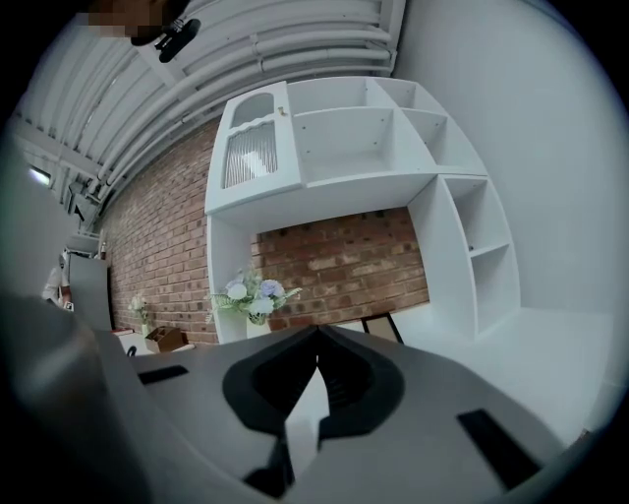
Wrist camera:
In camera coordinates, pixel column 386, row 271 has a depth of 606 mm.
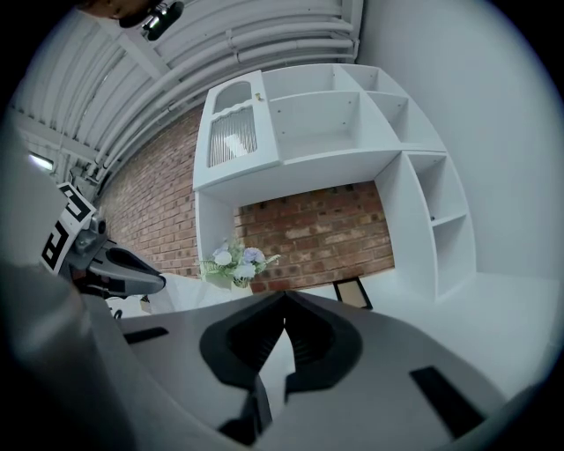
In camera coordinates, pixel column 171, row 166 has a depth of 847 mm.
